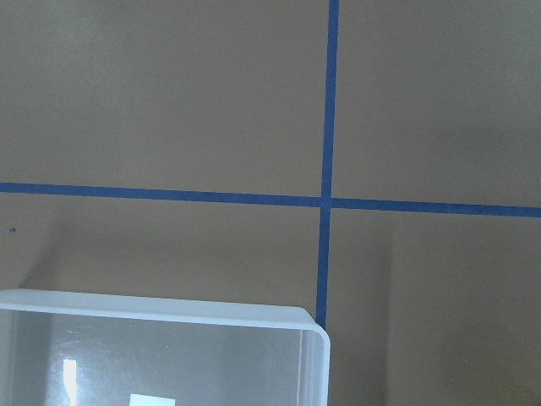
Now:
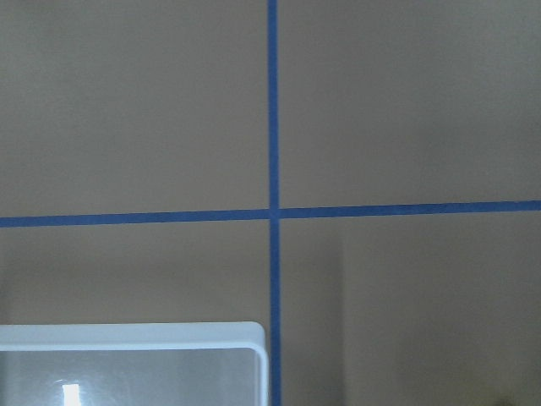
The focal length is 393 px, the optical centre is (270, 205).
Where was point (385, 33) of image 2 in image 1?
[493, 35]
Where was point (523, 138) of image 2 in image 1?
out of view
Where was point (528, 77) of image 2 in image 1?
out of view
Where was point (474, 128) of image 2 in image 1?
out of view
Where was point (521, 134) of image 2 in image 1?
out of view
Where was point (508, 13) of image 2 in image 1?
out of view
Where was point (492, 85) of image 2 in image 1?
out of view
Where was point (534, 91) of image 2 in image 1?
out of view
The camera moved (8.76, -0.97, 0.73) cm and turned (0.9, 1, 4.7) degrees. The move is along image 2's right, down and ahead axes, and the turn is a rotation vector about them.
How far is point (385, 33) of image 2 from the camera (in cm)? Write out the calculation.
Same point in image 1: (493, 35)
Lens distortion: small
Corrected for the turn = (493, 35) rotated by (-0.9, -1, -4.7) degrees = (468, 27)
Parallax in x = 468 - 385 = 83 px
Pixels from centre = 468 - 270 = 198 px
Depth = (focal length × move right - pixels from centre × move ahead) / parallax = (393 × 8.76 - 198 × 0.73) / 83 = (3442.68 - 144.54) / 83 = 3298.14 / 83 = 39.7 cm
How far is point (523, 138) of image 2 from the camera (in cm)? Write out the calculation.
Same point in image 1: out of view, so can't triangulate
Depth by eye ≈ 38.1 cm
